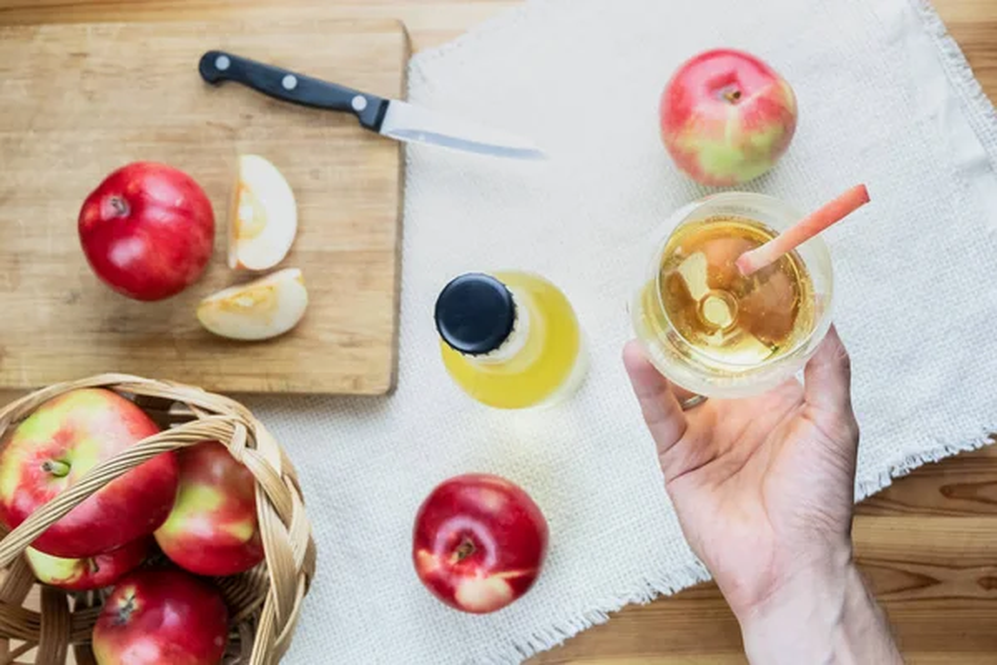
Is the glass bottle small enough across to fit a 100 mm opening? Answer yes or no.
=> Yes.
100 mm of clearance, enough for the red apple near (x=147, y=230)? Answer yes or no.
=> Yes.
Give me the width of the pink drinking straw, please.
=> About 8 mm across.
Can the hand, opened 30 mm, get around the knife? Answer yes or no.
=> Yes.
